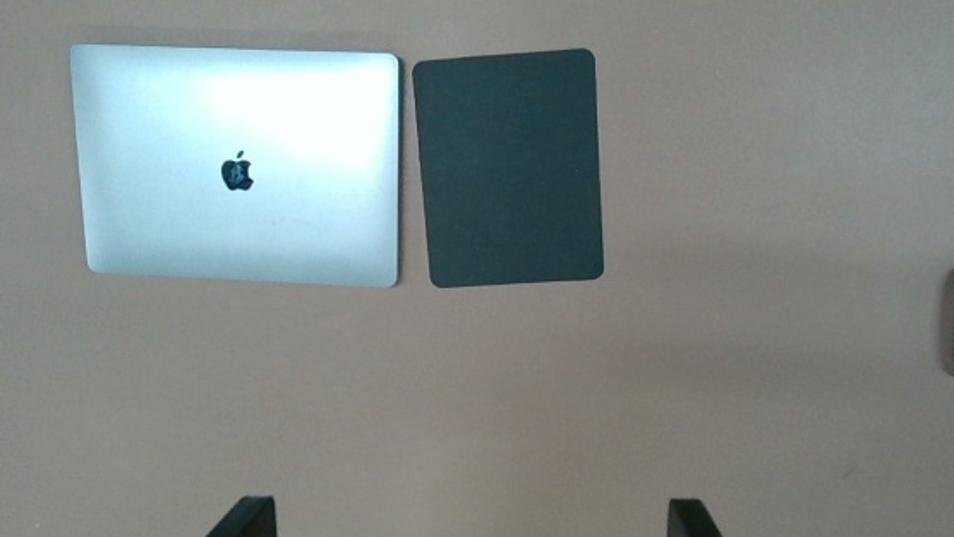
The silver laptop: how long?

30.8 cm

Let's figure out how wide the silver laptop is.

21.0 cm

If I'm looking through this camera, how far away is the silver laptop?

61.8 cm

